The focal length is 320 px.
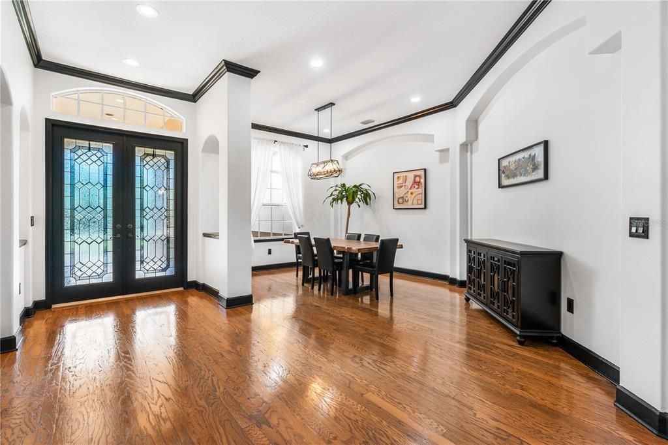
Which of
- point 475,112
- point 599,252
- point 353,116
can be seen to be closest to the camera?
point 599,252

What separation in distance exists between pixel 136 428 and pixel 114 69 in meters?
4.17

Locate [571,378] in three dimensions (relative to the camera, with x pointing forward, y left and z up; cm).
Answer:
(234, -172, -113)

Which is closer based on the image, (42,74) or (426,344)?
(426,344)

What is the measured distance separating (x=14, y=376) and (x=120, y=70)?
3.53m

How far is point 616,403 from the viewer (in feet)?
6.47

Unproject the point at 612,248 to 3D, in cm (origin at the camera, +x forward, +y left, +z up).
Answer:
(231, -200, -19)

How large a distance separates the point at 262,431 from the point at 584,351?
8.26 feet

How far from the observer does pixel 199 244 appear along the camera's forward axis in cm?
502

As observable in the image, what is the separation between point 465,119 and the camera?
4816 millimetres

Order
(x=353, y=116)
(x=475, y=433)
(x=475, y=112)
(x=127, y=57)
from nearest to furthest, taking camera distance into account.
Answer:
(x=475, y=433), (x=127, y=57), (x=475, y=112), (x=353, y=116)

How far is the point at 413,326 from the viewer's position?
11.2 ft

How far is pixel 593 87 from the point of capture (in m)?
2.50

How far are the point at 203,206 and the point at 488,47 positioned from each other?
4.35 metres

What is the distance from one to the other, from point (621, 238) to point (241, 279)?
3740 millimetres

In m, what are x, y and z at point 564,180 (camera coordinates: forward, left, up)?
(2.84, -2.04, 0.37)

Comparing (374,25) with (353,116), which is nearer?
(374,25)

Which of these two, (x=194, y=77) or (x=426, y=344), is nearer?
(x=426, y=344)

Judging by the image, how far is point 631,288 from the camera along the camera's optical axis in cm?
188

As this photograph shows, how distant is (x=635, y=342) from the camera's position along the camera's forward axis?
1854 mm

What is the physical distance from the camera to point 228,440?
1682 mm

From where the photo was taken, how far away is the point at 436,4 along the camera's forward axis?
2.83m

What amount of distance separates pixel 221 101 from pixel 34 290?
10.5 feet
